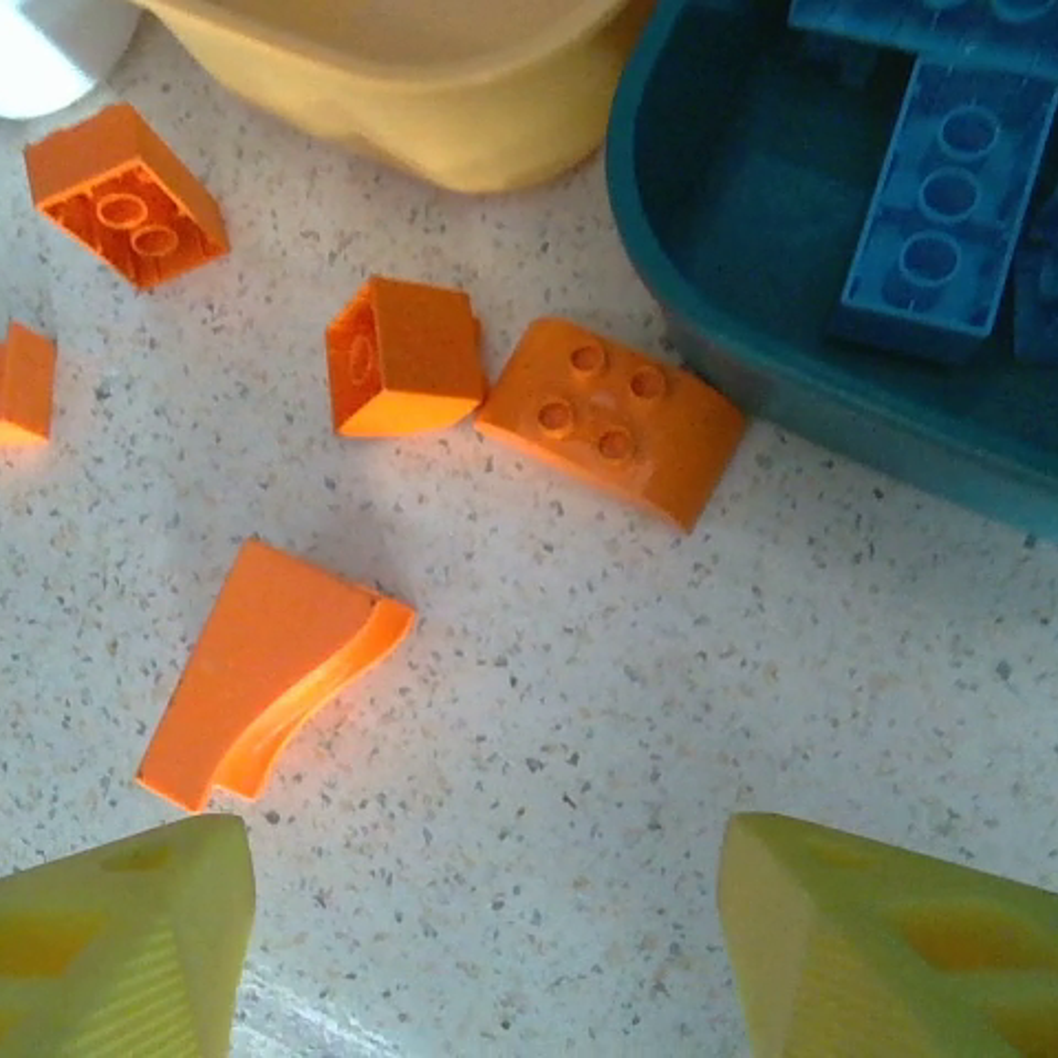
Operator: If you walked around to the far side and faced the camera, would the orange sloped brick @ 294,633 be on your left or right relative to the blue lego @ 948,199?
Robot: right
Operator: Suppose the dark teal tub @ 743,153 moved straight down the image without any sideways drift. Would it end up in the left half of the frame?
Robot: no
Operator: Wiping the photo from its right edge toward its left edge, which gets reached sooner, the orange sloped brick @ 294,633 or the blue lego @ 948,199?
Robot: the blue lego
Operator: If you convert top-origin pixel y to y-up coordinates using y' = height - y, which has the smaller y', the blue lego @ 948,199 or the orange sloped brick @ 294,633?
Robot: the orange sloped brick
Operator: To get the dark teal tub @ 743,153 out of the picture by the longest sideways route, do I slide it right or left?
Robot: left
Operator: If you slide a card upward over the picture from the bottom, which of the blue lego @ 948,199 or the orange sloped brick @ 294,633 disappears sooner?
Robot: the orange sloped brick
